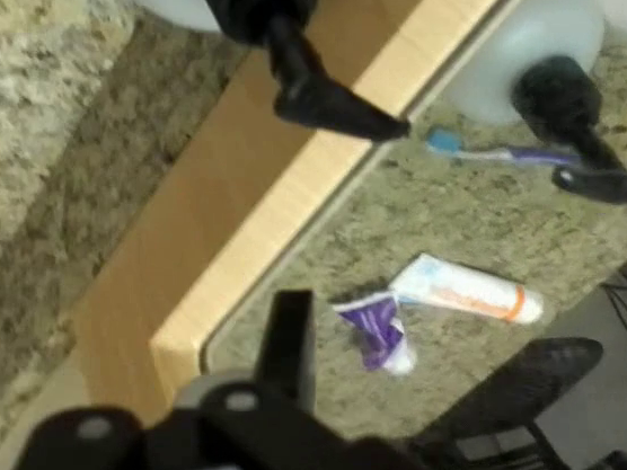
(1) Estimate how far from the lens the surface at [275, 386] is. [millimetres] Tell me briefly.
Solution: It's about 124 mm away.
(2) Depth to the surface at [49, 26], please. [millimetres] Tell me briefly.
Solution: That's 363 mm.
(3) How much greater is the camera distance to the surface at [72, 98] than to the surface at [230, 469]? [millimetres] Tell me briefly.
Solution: 287 mm.
